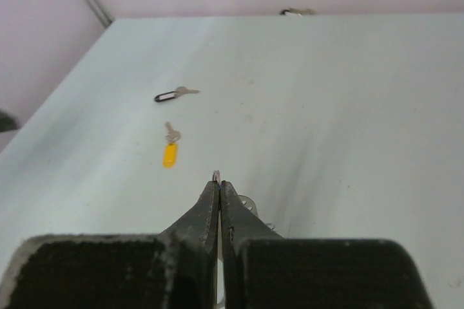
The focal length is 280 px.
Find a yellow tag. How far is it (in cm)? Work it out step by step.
Pixel: (170, 151)
Edges: (168, 167), (172, 143)
Span in the image = sqrt((172 - 168)**2 + (167 - 143)**2) = 24 px
Physical span ~ 4.4 cm
Distance = focal length * physical span / span in the image = 280 * 4.4 / 24 = 51.3 cm
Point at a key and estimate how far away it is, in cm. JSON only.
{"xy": [174, 134], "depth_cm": 49.7}
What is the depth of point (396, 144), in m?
0.366
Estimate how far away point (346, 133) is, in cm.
39.7
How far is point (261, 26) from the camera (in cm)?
58.8
